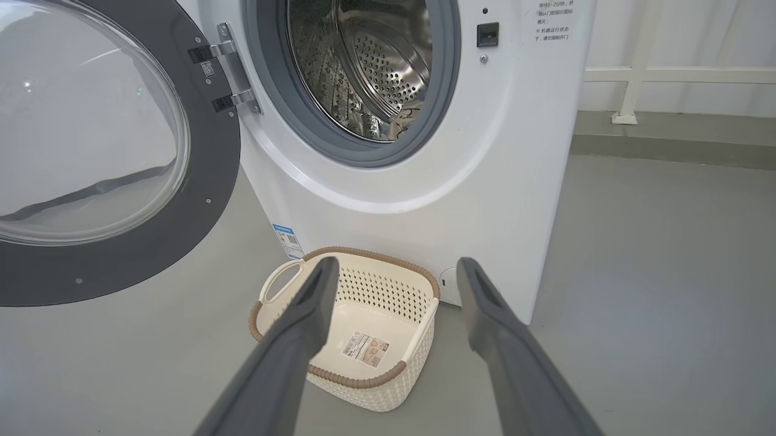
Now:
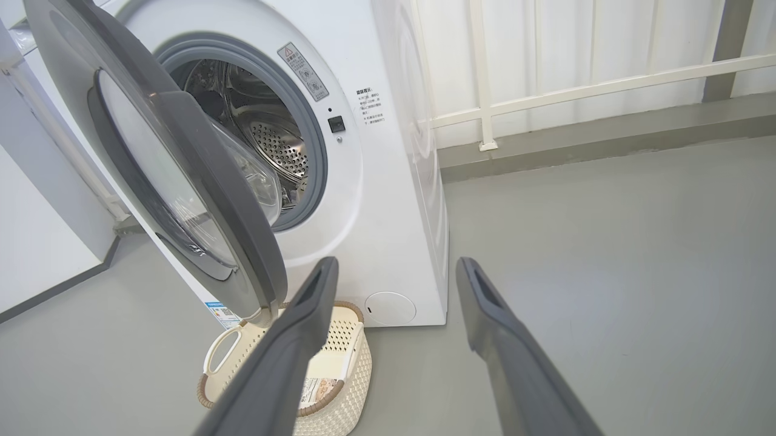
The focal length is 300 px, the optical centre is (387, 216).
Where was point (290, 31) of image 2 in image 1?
out of view
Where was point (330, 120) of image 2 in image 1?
[480, 27]
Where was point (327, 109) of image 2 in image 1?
[481, 9]
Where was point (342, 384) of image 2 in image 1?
[403, 365]
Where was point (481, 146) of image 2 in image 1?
[615, 118]
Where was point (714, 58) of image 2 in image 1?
out of view
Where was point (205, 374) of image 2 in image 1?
[260, 302]
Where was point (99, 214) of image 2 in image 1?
hidden
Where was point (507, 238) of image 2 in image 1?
[625, 239]
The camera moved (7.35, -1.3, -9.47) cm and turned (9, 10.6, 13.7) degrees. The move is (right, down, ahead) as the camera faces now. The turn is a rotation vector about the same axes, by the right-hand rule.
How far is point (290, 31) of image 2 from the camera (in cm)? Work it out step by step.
In image 1: out of view, so can't triangulate
Depth by eye ≈ 36.6 cm
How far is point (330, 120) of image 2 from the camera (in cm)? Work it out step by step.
In image 1: (480, 27)
Lens distortion: small
With the camera's turn undone = (480, 27) rotated by (-9, -10.6, -13.7) degrees = (381, 82)
Parallax in x = 381 - 330 = 51 px
Pixels from centre = 381 - 387 = -6 px
Depth = (focal length × move right - pixels from centre × move ahead) / parallax = (300 × 7.35 - (-6) × (-9.47)) / 51 = (2205 - 56.82) / 51 = 2148.18 / 51 = 42.1 cm
